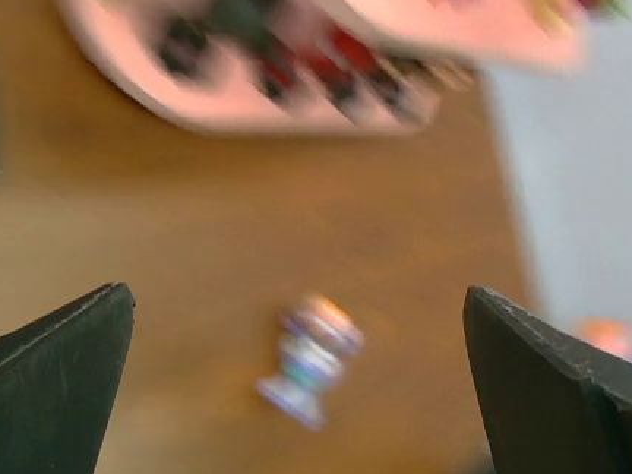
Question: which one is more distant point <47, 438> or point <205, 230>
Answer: Point <205, 230>

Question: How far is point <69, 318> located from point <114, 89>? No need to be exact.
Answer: About 30 cm

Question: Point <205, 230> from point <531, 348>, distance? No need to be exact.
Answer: About 34 cm

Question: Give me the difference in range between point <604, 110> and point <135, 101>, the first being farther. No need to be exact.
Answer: About 36 cm

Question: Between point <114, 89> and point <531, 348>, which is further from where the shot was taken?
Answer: Point <114, 89>

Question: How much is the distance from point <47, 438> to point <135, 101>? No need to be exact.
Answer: About 32 cm

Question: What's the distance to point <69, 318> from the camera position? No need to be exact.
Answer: About 12 cm

